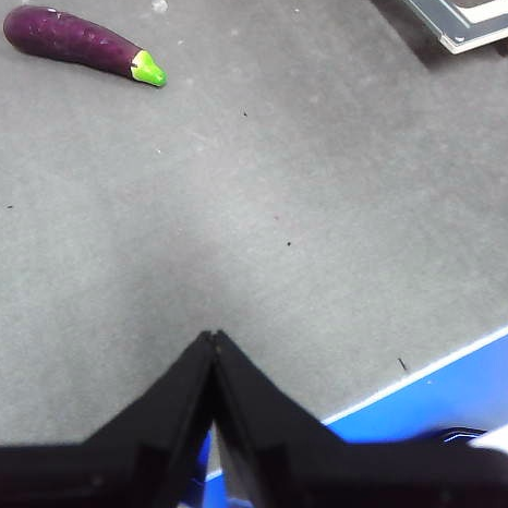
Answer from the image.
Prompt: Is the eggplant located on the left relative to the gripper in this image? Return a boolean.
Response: True

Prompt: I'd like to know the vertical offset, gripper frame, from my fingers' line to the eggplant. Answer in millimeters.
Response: Up: 87 mm

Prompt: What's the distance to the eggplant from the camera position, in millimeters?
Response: 448 mm

